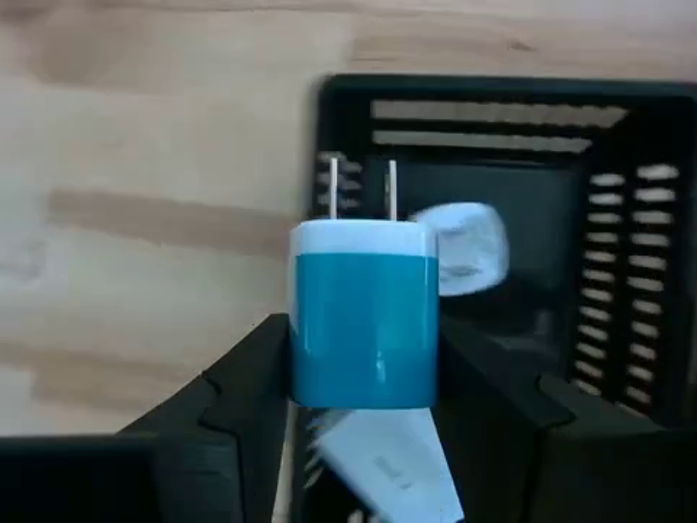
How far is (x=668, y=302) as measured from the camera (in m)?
0.141

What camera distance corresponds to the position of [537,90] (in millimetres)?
137

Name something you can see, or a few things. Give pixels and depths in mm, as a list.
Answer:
- teal plug [365, 327]: 88 mm
- black tray [514, 160]: 187 mm

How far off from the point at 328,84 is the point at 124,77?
116 mm

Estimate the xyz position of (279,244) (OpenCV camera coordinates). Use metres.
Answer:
(-0.030, -0.007, 0.201)

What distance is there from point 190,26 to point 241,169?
6.6 cm

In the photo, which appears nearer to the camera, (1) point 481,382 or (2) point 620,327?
(1) point 481,382

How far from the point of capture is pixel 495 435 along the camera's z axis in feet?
0.233

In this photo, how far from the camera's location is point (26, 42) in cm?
20.6

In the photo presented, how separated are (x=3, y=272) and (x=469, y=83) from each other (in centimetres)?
22.0

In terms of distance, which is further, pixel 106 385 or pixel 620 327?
pixel 106 385

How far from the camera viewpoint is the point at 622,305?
6.33 inches

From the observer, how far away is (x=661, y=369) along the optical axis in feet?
0.467

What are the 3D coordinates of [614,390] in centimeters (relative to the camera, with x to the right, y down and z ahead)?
(8.9, 4.3, 16.3)

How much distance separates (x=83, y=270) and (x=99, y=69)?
0.091 m

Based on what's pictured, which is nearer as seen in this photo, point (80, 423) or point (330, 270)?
point (330, 270)

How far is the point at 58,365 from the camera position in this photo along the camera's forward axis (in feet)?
0.702

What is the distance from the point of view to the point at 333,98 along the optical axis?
14.4cm
